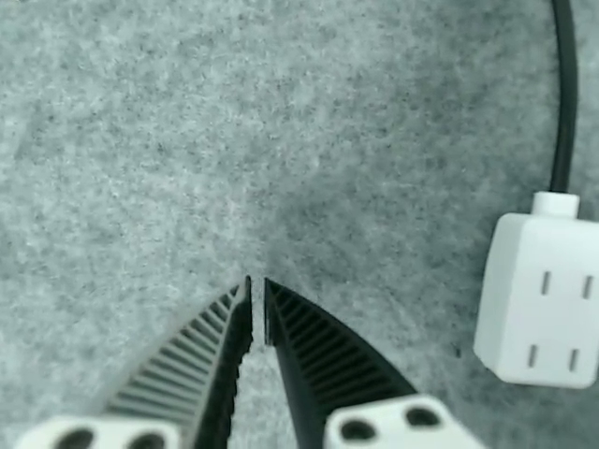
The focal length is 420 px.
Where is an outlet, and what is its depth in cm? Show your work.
Position in the image: (537, 326)
Edge pixels: (536, 208), (536, 384)
Apparent span = 384 - 208 = 176 px
Real span: about 5.1 cm
Distance = focal length * real span / apparent span = 420 * 5.1 / 176 = 12.2 cm
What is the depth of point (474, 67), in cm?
13.5
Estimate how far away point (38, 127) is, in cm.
13.8
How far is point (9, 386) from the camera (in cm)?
14.5
